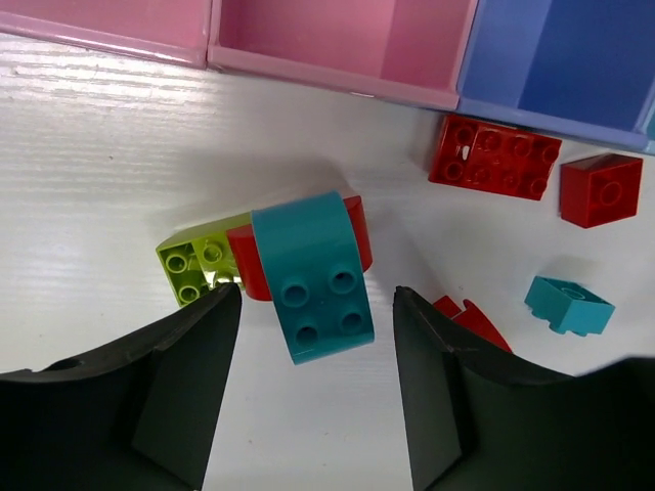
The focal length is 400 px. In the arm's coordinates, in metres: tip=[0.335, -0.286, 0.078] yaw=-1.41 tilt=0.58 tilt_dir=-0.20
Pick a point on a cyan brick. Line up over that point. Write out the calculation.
Cyan brick: at (312, 276)
Spot straight below the gripper: (311, 294)
Error right in the image: about -0.002 m
Error up in the image: about 0.012 m
Image right, in the arm's axes = (cos(yaw), sin(yaw)) = (cos(-1.41), sin(-1.41)) = (0.160, -0.987)
Image up, in the arm's axes = (-sin(yaw), cos(yaw)) = (0.987, 0.160)
Move = error right * image right + error up * image up = -0.002 * (0.160, -0.987) + 0.012 * (0.987, 0.160) = (0.012, 0.004) m
Goal = tip + move = (0.335, -0.286) + (0.012, 0.004) = (0.347, -0.282) m
Distance to move = sqrt(0.012^2 + 0.004^2) = 0.013 m
Lined up already (within 0.02 m)? 0.013 < 0.02, so yes
